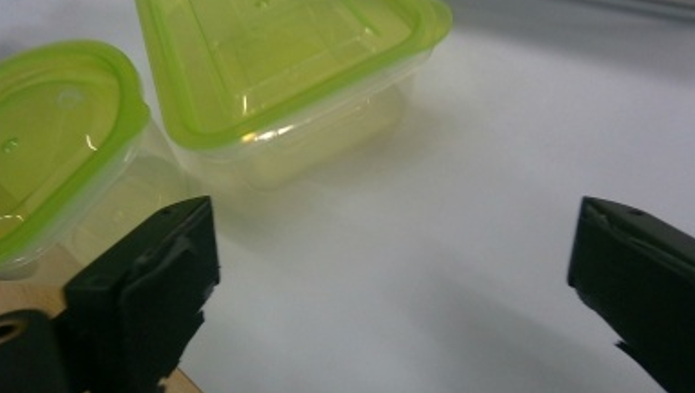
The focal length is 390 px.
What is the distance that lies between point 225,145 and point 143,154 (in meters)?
0.11

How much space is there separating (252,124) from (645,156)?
0.15m

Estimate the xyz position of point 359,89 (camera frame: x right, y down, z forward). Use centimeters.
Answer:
(0.4, -3.9, 14.2)

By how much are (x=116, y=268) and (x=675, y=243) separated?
0.306 feet

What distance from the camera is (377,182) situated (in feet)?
0.57

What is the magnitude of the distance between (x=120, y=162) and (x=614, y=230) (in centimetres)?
14.0

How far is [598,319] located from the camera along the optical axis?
5.10 inches

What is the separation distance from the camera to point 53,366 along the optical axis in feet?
0.18

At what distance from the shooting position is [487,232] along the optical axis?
153 millimetres

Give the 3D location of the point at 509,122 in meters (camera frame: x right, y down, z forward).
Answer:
(0.073, -0.034, 0.175)

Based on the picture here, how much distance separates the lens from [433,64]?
0.665 ft

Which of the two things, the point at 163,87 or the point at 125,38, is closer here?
the point at 163,87

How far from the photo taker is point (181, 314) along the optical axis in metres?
0.08

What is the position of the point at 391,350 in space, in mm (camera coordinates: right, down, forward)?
(16, 55, 140)

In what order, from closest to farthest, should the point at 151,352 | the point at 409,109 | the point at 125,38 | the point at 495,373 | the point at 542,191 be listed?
the point at 151,352 < the point at 495,373 < the point at 542,191 < the point at 409,109 < the point at 125,38

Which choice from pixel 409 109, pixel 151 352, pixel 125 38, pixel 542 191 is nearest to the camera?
pixel 151 352

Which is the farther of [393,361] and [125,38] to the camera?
[125,38]

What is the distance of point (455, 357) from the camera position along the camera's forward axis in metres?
0.13

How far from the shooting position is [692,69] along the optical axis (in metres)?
0.17

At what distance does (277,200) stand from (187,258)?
4.18 inches

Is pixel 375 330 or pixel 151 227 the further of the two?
pixel 375 330

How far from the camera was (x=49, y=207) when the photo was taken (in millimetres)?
124

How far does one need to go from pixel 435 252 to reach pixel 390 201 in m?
0.03
